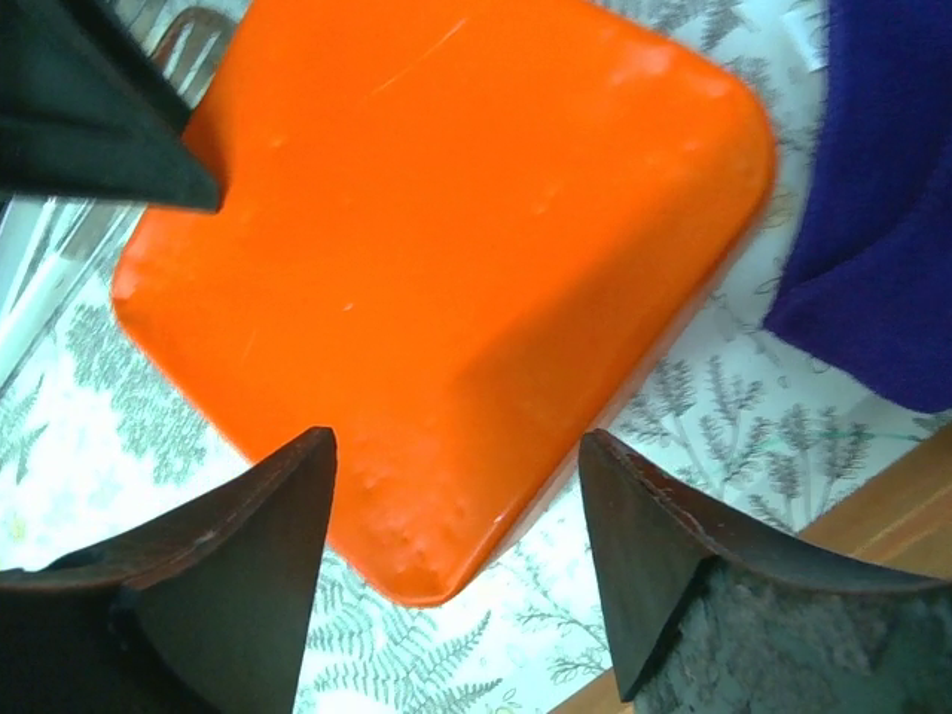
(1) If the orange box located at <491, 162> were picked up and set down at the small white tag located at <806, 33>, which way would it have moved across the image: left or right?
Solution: Right
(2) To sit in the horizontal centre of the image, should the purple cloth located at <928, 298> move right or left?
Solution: Left
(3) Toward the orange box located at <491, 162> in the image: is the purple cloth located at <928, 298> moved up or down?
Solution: Up
